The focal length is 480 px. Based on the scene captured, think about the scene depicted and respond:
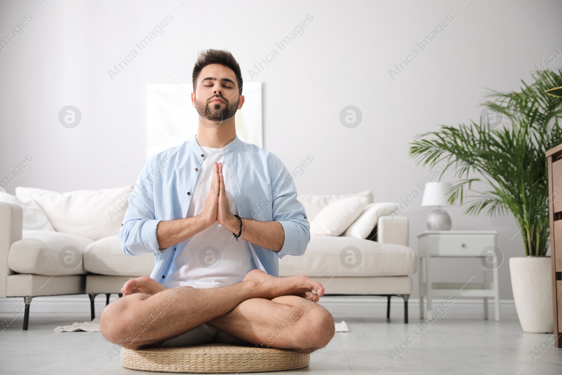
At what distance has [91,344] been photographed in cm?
208

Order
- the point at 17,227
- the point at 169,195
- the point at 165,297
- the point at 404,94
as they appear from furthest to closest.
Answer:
the point at 404,94, the point at 17,227, the point at 169,195, the point at 165,297

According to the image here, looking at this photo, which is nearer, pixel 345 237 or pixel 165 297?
pixel 165 297

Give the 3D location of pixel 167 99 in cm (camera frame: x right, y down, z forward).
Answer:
(-99, -77, 426)

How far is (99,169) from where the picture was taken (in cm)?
424

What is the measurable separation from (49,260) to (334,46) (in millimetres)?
2868

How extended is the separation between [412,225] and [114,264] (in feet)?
7.91

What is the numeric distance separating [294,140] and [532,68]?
2113 millimetres

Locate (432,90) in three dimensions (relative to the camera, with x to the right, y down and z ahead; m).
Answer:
(1.31, -0.84, 4.19)

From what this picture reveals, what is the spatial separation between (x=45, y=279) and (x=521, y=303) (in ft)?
8.82

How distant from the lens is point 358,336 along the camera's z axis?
242cm

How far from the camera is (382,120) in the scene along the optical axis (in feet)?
13.7

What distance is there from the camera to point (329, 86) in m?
4.24

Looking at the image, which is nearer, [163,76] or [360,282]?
[360,282]

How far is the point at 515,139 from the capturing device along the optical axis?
3049 millimetres

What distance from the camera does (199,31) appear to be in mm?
4320

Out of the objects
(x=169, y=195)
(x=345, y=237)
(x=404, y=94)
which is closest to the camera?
(x=169, y=195)

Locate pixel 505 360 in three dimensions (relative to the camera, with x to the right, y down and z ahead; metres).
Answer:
(0.79, 0.61, 1.71)

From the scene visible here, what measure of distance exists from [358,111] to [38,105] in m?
2.83

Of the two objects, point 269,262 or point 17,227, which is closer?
point 269,262

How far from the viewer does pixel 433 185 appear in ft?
11.8

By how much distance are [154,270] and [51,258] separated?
145 cm

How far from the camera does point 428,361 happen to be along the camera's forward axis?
5.45ft
